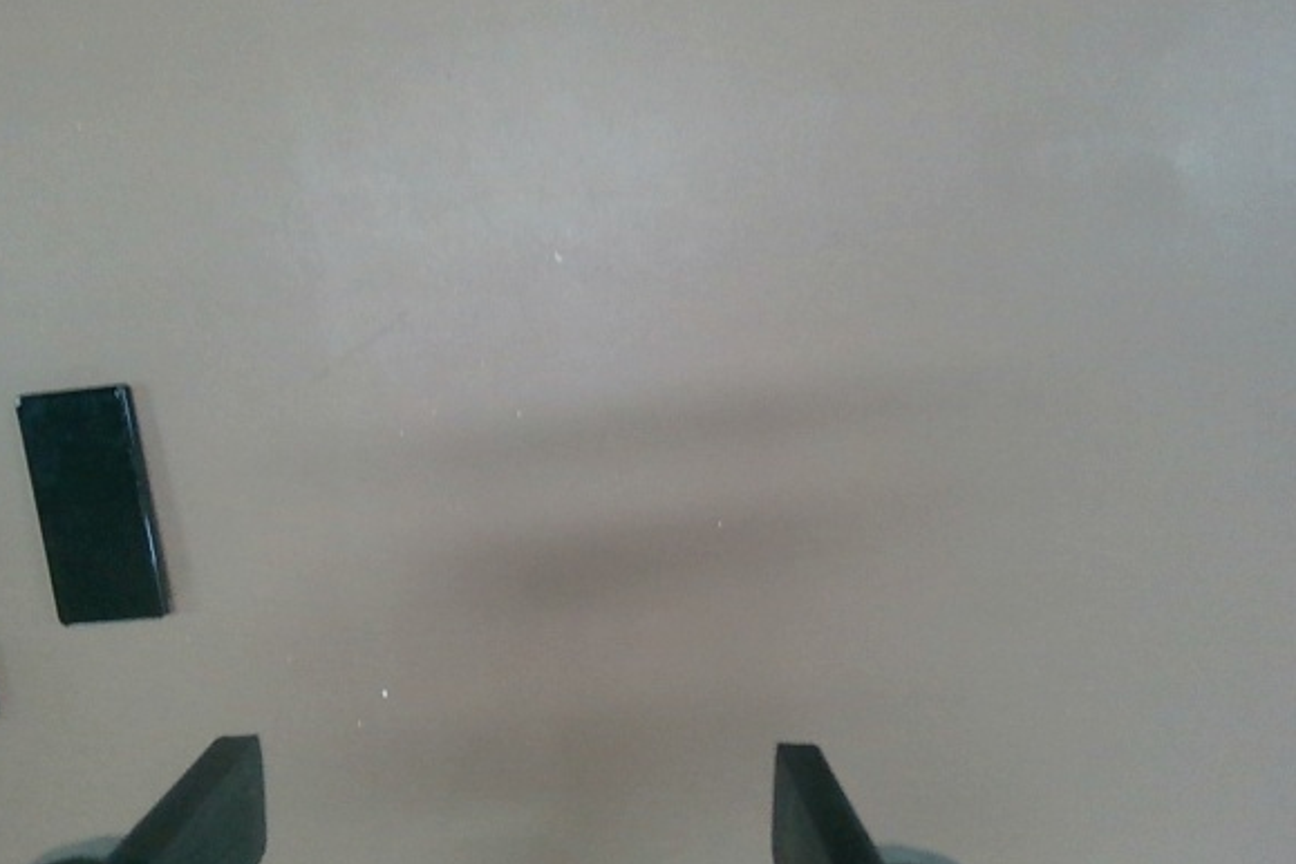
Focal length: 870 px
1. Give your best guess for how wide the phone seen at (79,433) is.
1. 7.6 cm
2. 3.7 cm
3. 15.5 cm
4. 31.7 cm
1
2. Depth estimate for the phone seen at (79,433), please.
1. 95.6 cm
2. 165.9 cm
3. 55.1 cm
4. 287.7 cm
3
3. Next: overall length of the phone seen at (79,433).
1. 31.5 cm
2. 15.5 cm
2
